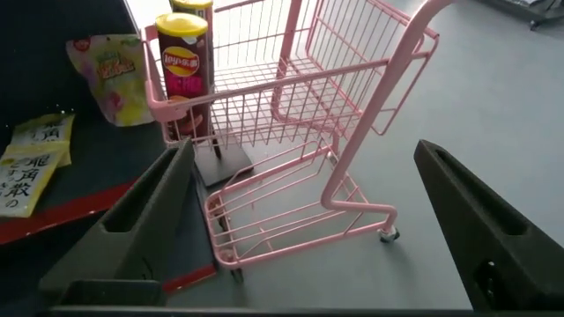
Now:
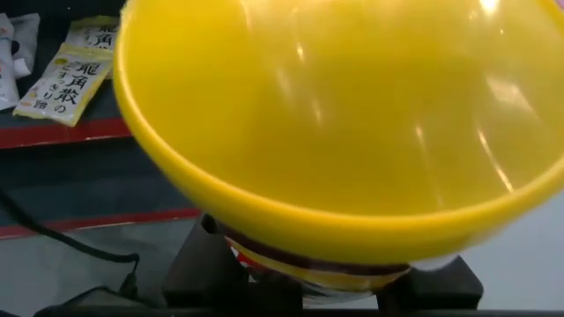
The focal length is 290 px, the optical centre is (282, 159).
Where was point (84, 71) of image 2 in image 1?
[34, 165]
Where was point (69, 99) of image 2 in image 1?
[21, 192]
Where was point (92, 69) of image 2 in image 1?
[42, 160]
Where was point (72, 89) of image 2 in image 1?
[23, 183]
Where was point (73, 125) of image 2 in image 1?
[28, 215]
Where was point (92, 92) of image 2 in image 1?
[46, 181]
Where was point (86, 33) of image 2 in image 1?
[32, 131]
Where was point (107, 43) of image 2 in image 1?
[55, 136]
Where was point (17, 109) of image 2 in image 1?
out of view
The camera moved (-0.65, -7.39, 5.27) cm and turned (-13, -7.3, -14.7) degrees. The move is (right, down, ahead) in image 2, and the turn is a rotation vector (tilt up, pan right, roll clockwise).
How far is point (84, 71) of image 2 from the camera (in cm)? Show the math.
Match in image 1: (34, 165)
Lens distortion: small
Corrected for the turn = (34, 165) rotated by (13, 7.3, 14.7) degrees = (97, 45)
Disparity in y = 45 - 71 = -26 px
Pixels from centre = 45 - 159 = -114 px
Depth = (focal length * move down - pixels from centre * move ahead) / disparity = (290 * (-7.39) - (-114) * 5.27) / (-26) = (-2143.1 - (-600.78)) / (-26) = -1542.32 / (-26) = 59.3 cm
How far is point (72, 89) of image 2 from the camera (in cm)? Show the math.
Match in image 1: (23, 183)
Lens distortion: small
Corrected for the turn = (23, 183) rotated by (13, 7.3, 14.7) degrees = (86, 60)
Disparity in y = 60 - 89 = -29 px
Pixels from centre = 60 - 159 = -99 px
Depth = (focal length * move down - pixels from centre * move ahead) / disparity = (290 * (-7.39) - (-99) * 5.27) / (-29) = (-2143.1 - (-521.73)) / (-29) = -1621.37 / (-29) = 55.9 cm
